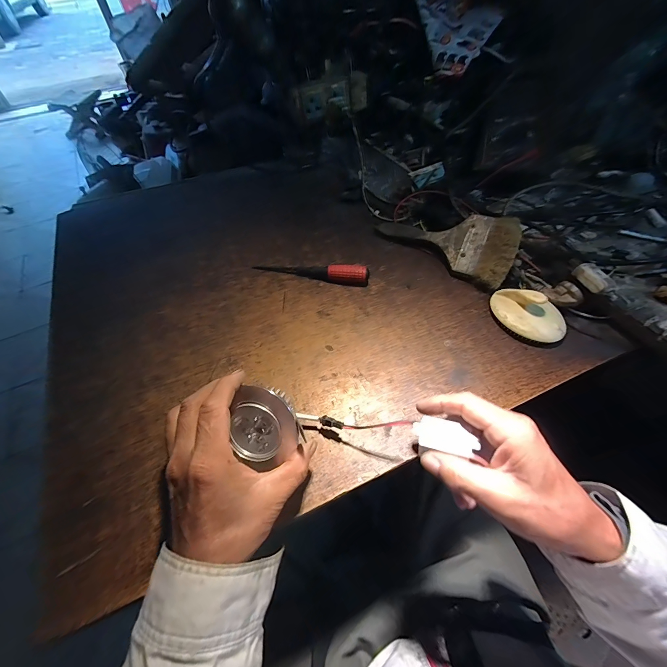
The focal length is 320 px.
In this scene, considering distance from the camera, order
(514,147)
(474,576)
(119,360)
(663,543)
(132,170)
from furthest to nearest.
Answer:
(132,170), (514,147), (474,576), (119,360), (663,543)

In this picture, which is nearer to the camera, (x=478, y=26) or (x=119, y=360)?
(x=119, y=360)

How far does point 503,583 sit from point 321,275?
1.628ft

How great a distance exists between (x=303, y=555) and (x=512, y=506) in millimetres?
412

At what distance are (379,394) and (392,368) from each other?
0.038 m

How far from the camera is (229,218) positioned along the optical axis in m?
0.567

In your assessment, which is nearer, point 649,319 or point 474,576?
point 649,319

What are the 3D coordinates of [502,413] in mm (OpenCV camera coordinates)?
(136, 65, 255)

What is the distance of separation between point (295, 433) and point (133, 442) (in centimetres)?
17.7

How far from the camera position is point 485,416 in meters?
0.253

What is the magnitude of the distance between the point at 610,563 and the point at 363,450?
194 millimetres

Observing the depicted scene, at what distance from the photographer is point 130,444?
1.044 feet

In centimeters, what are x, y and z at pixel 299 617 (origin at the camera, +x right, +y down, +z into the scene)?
(-5.1, 42.0, 46.9)

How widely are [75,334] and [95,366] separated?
0.063 m

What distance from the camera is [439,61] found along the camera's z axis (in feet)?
1.913

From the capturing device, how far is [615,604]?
237 millimetres

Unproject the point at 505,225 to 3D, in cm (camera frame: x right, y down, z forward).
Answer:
(24.1, -15.1, 44.3)

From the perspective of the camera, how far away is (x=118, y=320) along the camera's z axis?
0.409 metres

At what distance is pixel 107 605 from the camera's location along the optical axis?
247 mm

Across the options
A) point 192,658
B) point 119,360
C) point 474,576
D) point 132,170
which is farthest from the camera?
point 132,170

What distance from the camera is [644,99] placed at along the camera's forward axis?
0.597 m

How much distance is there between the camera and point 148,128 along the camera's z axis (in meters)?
2.075

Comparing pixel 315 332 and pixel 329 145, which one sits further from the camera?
pixel 329 145
